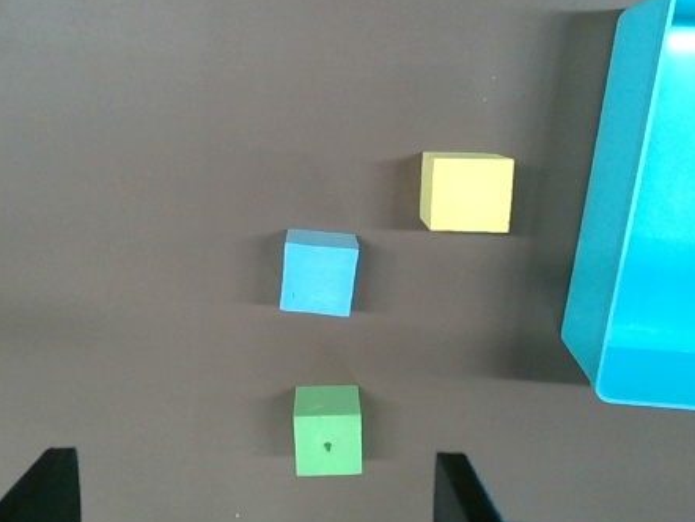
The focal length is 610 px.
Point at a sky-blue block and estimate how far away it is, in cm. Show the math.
Pixel: (321, 258)
Endpoints: (283, 268), (354, 276)
Span in pixels = sqrt((354 - 283)**2 + (276 - 268)**2) = 71 px
Real span ~ 5.9 cm
Depth = focal length * real span / span in pixels = 610 * 5.9 / 71 = 50.7 cm
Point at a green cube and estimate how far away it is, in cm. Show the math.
Pixel: (327, 411)
Endpoints: (326, 385), (329, 473)
Span in pixels = sqrt((329 - 326)**2 + (473 - 385)**2) = 88 px
Real span ~ 8.0 cm
Depth = focal length * real span / span in pixels = 610 * 8.0 / 88 = 55.5 cm
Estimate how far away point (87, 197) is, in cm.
55.7
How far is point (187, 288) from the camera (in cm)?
57.5
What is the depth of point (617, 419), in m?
0.591
